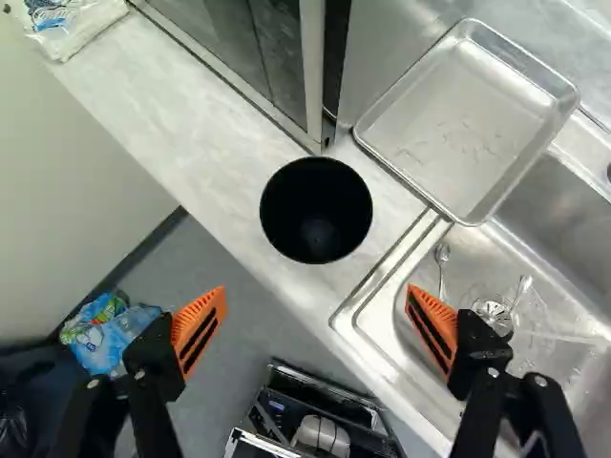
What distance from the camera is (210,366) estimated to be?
3.666 ft

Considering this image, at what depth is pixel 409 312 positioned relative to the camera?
0.580 feet

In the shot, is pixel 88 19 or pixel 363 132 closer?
pixel 363 132

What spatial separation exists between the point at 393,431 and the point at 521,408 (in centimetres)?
124.2

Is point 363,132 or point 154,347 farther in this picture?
point 363,132

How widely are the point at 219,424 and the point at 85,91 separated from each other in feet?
4.409

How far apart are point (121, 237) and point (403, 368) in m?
1.313

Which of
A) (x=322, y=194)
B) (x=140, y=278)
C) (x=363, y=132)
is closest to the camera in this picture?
(x=322, y=194)

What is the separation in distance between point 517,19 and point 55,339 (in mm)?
2047

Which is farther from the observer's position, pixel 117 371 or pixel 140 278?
pixel 140 278

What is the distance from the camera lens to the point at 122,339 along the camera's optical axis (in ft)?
3.423

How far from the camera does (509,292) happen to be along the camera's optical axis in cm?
53.4

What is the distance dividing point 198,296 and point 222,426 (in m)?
0.633

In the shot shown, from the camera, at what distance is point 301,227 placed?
1.043ft

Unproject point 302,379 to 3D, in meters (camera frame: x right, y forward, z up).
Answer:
(-0.059, 1.070, -0.660)

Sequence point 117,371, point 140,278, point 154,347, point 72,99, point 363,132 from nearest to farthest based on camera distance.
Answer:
point 154,347
point 363,132
point 72,99
point 117,371
point 140,278

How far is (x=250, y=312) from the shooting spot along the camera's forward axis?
45.05 inches

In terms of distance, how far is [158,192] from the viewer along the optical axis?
1060mm

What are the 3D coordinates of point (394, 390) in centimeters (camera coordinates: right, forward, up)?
(11.4, 32.4, -21.7)

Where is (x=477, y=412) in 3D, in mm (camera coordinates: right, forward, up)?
(64, 88, -68)

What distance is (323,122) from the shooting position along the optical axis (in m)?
0.264

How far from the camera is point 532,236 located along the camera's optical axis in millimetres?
499

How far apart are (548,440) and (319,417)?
2.876ft
